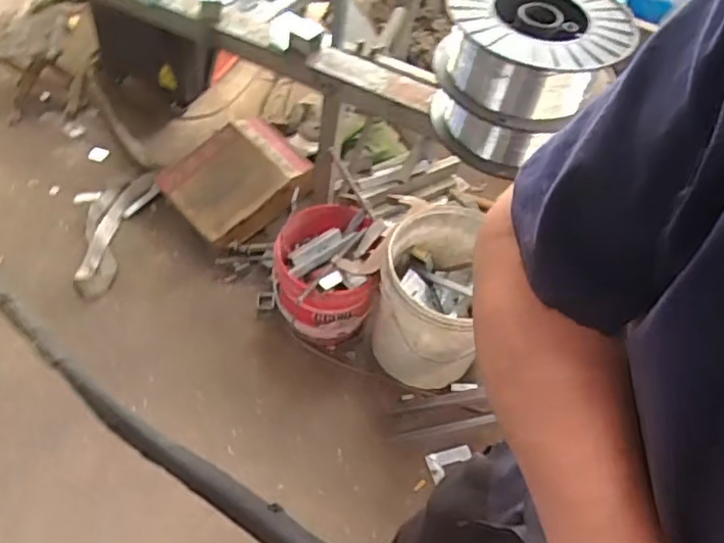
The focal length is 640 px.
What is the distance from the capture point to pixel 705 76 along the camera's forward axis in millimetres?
268

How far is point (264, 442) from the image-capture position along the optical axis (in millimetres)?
1500

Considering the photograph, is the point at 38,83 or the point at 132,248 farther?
the point at 38,83

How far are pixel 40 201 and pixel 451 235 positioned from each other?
1.195m

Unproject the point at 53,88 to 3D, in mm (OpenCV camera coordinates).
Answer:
(-1039, -618, 2108)

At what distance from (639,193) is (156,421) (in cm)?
139.0

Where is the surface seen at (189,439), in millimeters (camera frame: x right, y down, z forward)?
(-402, 391, 1473)

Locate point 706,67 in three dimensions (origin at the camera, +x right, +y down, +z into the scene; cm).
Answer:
(13.9, -8.2, 26.6)

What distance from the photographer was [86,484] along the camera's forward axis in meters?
1.468

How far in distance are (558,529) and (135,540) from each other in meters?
1.305

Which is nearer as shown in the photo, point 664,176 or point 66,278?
point 664,176

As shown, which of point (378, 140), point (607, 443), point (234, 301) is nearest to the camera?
point (607, 443)

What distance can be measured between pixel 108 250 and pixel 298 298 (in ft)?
2.074

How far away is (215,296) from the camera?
1711mm

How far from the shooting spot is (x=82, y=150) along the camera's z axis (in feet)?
7.317

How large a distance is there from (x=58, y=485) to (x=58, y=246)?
2.329 ft

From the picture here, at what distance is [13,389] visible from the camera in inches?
62.60

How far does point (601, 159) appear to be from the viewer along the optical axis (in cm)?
30.5

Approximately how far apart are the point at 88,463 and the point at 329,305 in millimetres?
695

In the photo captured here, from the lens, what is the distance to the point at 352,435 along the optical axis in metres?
1.556

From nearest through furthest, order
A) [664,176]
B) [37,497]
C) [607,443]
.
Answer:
[664,176], [607,443], [37,497]

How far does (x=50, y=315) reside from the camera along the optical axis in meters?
1.492

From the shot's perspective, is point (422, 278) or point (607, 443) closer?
point (607, 443)
